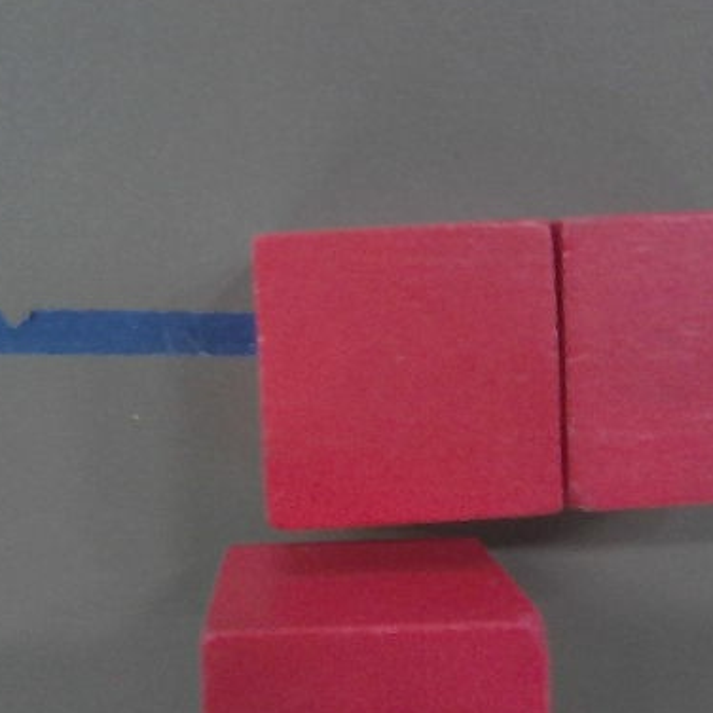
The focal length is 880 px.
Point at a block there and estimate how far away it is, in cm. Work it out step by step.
Pixel: (374, 668)
Edges: (203, 668), (547, 668)
Apparent size = 547 - 203 = 344 px
Actual size ≈ 5.0 cm
Distance from the camera = focal length × actual size / apparent size = 880 × 5.0 / 344 = 12.8 cm
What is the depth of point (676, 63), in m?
0.197
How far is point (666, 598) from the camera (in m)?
0.201
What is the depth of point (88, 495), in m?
0.197
